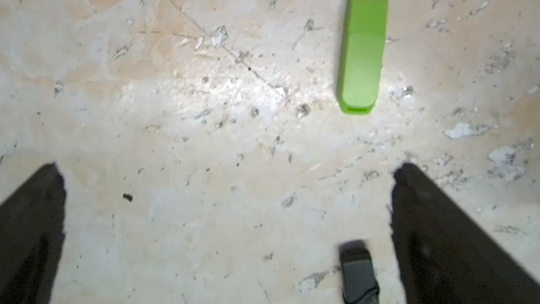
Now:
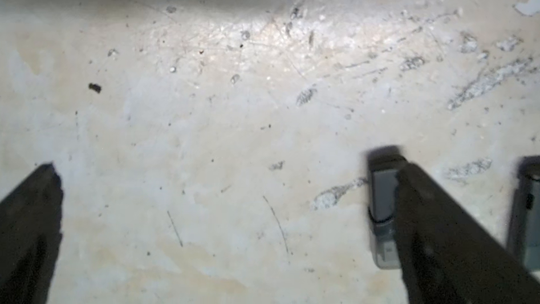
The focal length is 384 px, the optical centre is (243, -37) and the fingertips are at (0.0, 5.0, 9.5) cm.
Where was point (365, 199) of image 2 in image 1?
[339, 283]
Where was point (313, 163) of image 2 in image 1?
[297, 254]
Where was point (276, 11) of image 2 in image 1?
[263, 138]
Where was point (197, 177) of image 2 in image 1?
[205, 266]
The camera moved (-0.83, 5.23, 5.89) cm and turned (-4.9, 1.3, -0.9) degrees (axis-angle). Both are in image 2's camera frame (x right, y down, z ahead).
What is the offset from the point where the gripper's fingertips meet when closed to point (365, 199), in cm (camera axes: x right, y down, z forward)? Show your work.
Match in image 1: (339, 283)
Lens distortion: small
With the camera's turn undone = (339, 283) rotated by (4.9, -1.3, 0.9) degrees = (320, 231)
Disparity in x = 320 - 365 = -45 px
Pixels from centre = 320 - 243 = 77 px
Depth = (focal length * move right - pixels from centre * move ahead) / disparity = (384 * (-0.83) - 77 * 5.89) / (-45) = (-318.72 - 453.53) / (-45) = -772.25 / (-45) = 17.2 cm
Right of the camera ~ 5.5 cm
Down from the camera ~ 9.9 cm
From the fingertips = (right, down, depth) - fingertips = (5.5, 9.9, 17.2) - (0.0, 5.0, 9.5) = (5.5, 4.9, 7.7) cm
If I closed now, would that point be between the fingertips? no
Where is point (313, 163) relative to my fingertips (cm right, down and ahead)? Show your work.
Match in image 1: (297, 254)
Lens distortion: small, but non-square pixels can throw off triangulation
Depth ~ 17.0 cm
Right of the camera ~ 3.2 cm
Down from the camera ~ 8.3 cm
From the fingertips = (right, down, depth) - fingertips = (3.2, 8.3, 17.0) - (0.0, 5.0, 9.5) = (3.2, 3.3, 7.5) cm
If I closed now, would that point be between the fingertips? no
